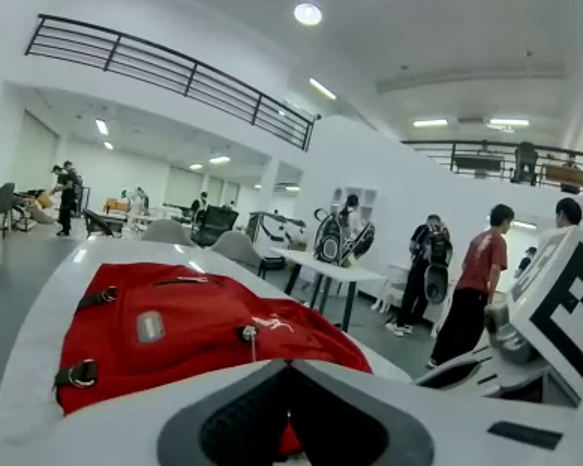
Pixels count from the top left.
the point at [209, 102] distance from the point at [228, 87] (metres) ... 0.49
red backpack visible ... true
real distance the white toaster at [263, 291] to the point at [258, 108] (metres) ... no white toaster in view
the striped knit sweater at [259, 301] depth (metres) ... no striped knit sweater visible
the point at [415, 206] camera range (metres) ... 3.38
